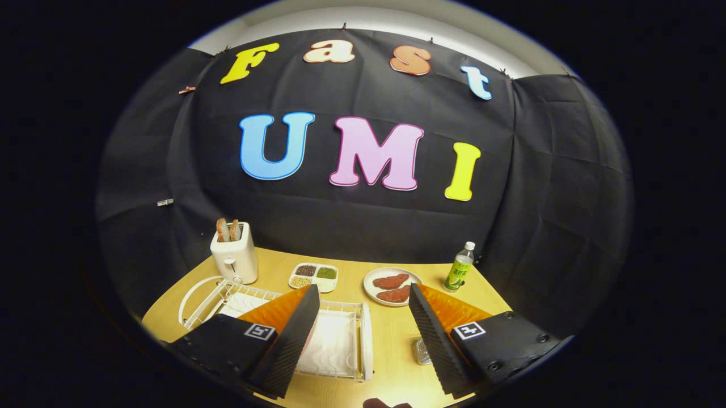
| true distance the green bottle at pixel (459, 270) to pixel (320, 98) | 83 cm. |
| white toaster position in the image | (234, 258) |
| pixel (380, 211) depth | 73 cm. |
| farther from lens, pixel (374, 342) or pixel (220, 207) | Pixel (220, 207). |
